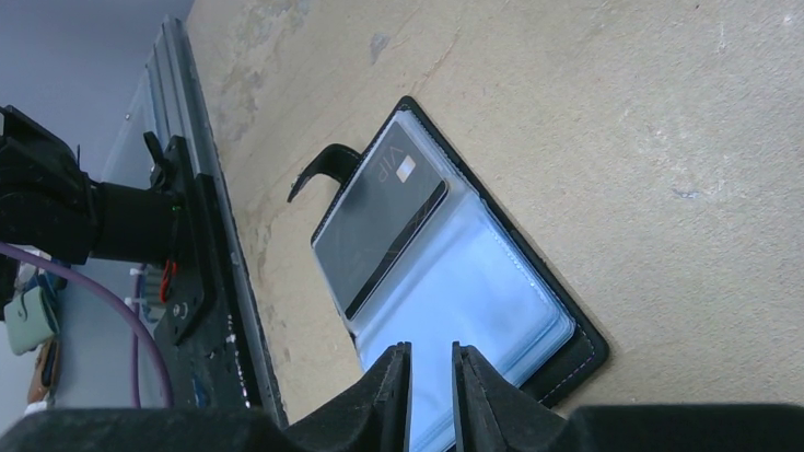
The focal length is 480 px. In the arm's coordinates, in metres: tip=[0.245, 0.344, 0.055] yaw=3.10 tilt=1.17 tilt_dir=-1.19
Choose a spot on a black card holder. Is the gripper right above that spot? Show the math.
Black card holder: pixel (579, 357)
Where the gripper would land: (500, 333)
Offset right in the picture ≈ 0.027 m
Offset up in the picture ≈ -0.008 m
Picture right, in the arm's axes = (cos(yaw), sin(yaw)) = (cos(3.10), sin(3.10)) = (-0.999, 0.042)
Picture up, in the arm's axes = (-sin(yaw), cos(yaw)) = (-0.042, -0.999)
Move = offset right × picture right + offset up × picture up = 0.027 × (-0.999, 0.042) + (-0.008) × (-0.042, -0.999) = (-0.027, 0.009) m
Goal = tip + move = (0.245, 0.344) + (-0.027, 0.009) = (0.218, 0.353) m
Distance to move = √((-0.027)² + 0.009²) = 0.028 m
Lined up (within 0.02 m)? 0.028 ≥ 0.02, so no
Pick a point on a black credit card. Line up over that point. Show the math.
Black credit card: pixel (396, 193)
Where the gripper would land: (500, 333)
Offset right in the picture ≈ -0.056 m
Offset up in the picture ≈ 0.064 m
Picture right, in the arm's axes = (cos(yaw), sin(yaw)) = (cos(3.10), sin(3.10)) = (-0.999, 0.042)
Picture up, in the arm's axes = (-sin(yaw), cos(yaw)) = (-0.042, -0.999)
Move = offset right × picture right + offset up × picture up = -0.056 × (-0.999, 0.042) + 0.064 × (-0.042, -0.999) = (0.053, -0.066) m
Goal = tip + move = (0.245, 0.344) + (0.053, -0.066) = (0.298, 0.278) m
Distance to move = √(0.053² + (-0.066)²) = 0.085 m
Lined up before moving (within 0.02 m)? 0.085 ≥ 0.02, so no
